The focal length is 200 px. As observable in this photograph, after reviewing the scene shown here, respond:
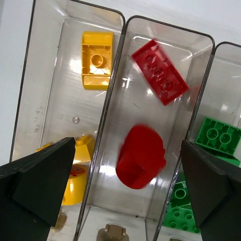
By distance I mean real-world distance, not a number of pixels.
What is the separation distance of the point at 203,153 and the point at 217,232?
0.042m

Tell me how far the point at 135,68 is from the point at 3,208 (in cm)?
18.9

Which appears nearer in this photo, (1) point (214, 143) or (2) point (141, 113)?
(1) point (214, 143)

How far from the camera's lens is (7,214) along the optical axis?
7.6 cm

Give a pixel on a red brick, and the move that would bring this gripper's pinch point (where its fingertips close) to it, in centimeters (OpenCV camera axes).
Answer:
(161, 79), offset (3.8, -6.1, 5.5)

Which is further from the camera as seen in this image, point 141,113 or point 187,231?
point 187,231

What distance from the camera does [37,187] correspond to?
0.321ft

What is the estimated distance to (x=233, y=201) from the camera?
2.67 inches

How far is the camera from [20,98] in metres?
0.181

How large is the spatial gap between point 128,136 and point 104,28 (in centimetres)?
12.3

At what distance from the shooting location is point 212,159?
99 millimetres

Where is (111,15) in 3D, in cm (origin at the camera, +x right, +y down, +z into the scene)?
(-0.8, -9.3, 17.6)

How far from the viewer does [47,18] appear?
0.661 ft

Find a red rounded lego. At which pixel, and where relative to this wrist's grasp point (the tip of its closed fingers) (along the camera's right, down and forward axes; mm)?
(140, 157), offset (14, 15, 27)

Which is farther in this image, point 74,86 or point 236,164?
point 74,86

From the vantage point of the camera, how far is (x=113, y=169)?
25.1cm

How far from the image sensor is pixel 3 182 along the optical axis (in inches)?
2.90

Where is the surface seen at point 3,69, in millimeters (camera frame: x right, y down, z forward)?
(-138, -60, 242)

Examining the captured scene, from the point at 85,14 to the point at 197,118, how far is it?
16.9 cm
